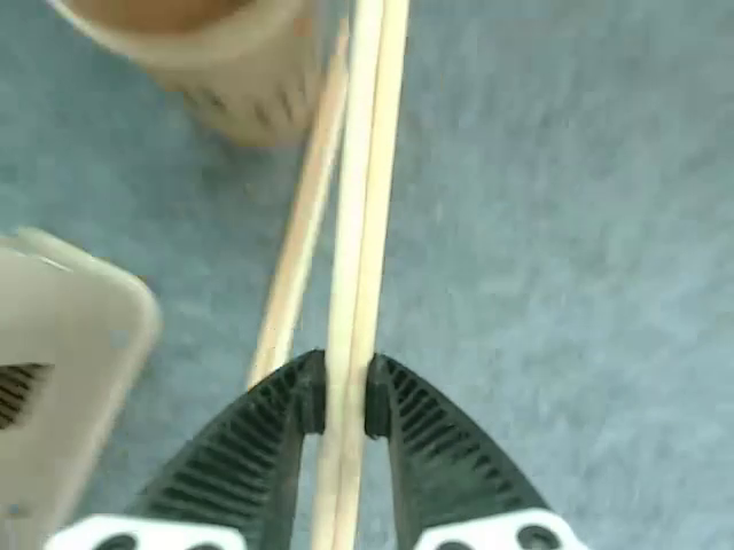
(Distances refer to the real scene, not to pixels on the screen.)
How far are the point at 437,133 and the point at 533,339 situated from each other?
10.1 cm

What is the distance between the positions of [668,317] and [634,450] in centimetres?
5.9

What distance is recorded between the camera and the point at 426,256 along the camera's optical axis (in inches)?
8.95

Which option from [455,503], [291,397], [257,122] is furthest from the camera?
[257,122]

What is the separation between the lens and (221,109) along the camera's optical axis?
18.5 cm

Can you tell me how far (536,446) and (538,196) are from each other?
10.8 centimetres

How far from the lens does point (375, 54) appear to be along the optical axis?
0.382 ft

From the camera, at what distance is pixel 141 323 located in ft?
0.724

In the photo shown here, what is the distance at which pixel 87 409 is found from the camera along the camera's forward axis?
0.689 feet

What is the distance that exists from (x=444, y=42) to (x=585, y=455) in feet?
0.630

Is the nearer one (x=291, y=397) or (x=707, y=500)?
(x=291, y=397)

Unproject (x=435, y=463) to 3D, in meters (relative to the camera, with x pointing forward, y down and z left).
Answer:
(0.091, 0.033, -0.010)

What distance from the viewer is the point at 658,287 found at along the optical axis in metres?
0.227

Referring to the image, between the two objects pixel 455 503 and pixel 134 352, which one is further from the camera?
pixel 134 352

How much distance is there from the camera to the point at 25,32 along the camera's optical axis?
0.237 m

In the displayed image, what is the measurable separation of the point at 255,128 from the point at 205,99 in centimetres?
3.6

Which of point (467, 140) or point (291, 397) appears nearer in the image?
point (291, 397)

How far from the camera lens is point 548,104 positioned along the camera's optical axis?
236 millimetres

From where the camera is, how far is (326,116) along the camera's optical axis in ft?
0.766

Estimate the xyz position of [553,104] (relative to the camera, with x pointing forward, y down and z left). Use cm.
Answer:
(23.6, -7.8, -7.9)

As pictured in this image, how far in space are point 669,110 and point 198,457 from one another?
9.60 inches

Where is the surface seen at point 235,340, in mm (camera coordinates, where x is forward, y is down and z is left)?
(224, 28, 63)

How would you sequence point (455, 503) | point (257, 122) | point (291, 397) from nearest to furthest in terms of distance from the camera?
point (455, 503)
point (291, 397)
point (257, 122)
